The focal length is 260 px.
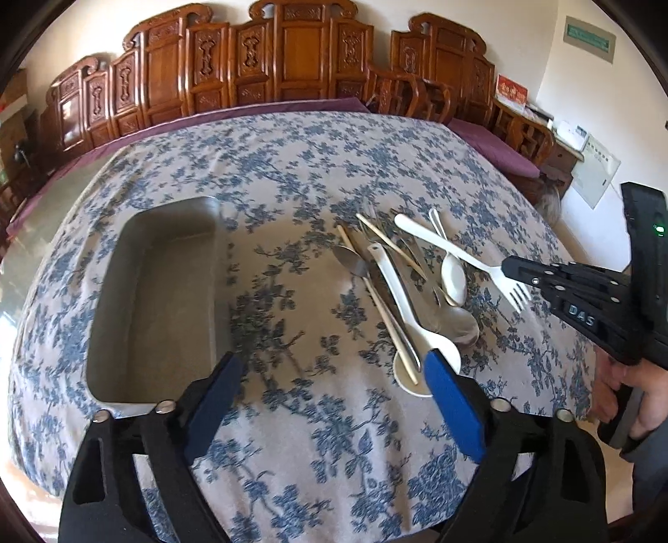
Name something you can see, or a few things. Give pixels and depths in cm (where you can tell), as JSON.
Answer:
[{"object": "white fork", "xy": [449, 246]}, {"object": "metal tray", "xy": [155, 300], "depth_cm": 21.9}]

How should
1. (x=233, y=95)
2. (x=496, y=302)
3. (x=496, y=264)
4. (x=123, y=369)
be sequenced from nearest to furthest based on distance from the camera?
(x=123, y=369) < (x=496, y=302) < (x=496, y=264) < (x=233, y=95)

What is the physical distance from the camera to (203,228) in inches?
10.54

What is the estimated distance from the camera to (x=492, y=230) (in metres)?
0.337

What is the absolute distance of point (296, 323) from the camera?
8.86 inches

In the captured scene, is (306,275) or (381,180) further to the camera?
(381,180)

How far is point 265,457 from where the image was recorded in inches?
6.10

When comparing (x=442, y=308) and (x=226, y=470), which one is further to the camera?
(x=442, y=308)

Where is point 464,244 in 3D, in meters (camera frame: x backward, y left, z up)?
(-0.309, -0.174, 0.053)

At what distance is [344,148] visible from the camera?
442 mm

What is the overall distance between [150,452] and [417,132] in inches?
28.45

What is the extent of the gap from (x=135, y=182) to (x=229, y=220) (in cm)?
28.1

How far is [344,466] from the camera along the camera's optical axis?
156mm

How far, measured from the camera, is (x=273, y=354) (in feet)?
0.676

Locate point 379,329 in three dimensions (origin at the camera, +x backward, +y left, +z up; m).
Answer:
(-0.229, -0.042, -0.041)

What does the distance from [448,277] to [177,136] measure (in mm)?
672

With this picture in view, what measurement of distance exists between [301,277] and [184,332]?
127 millimetres

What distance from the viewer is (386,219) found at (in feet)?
1.047
